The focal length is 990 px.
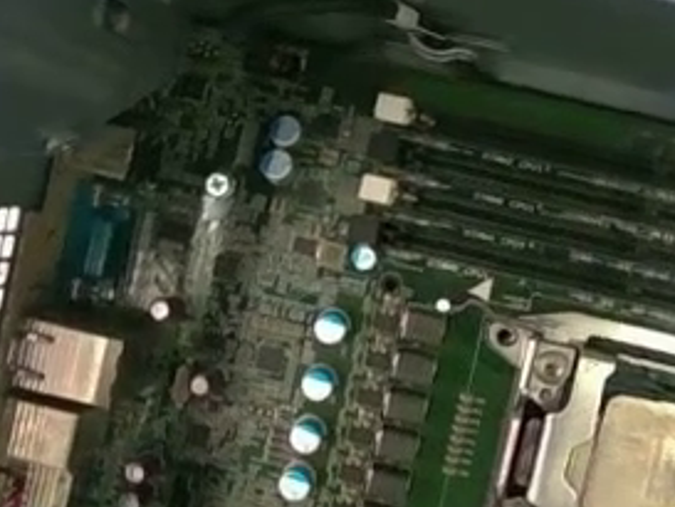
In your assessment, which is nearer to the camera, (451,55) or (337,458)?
(451,55)

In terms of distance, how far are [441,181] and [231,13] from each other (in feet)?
0.246

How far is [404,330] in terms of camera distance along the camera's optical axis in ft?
0.823

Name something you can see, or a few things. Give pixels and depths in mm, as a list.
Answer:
- cpu [666, 483]: 245 mm

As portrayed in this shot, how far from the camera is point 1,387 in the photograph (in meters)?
0.235

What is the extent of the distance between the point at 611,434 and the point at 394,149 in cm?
9.0

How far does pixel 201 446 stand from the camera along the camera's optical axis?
0.263m

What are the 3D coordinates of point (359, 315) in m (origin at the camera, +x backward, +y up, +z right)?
(-0.258, -0.016, 0.006)

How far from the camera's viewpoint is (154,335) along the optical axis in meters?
0.262

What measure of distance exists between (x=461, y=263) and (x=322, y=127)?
0.051 metres

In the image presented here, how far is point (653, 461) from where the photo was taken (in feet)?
0.803

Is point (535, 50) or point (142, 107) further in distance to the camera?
point (142, 107)

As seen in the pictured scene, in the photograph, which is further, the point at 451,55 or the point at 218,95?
the point at 218,95

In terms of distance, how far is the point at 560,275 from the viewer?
250 millimetres

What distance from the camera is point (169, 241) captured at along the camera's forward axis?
0.860ft

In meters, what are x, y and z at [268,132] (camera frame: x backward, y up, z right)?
(-0.256, 0.032, -0.018)

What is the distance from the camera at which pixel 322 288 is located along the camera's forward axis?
0.849ft

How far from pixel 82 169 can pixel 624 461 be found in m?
0.152
